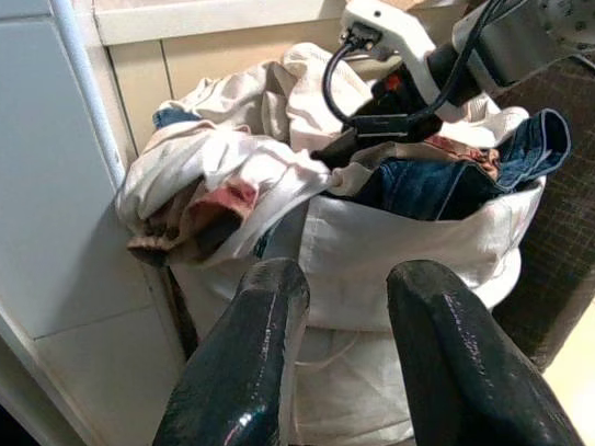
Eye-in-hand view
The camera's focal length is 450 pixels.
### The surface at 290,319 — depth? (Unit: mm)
Roughly 75 mm from the viewpoint.

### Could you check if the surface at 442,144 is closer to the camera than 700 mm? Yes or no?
Yes

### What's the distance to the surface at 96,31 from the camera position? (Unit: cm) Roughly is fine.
47 cm.

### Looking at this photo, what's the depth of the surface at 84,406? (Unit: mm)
It's 525 mm away.

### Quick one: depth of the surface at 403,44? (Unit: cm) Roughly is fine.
Somewhere near 30 cm.

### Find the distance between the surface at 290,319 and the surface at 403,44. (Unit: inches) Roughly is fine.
Somewhere around 11 in.

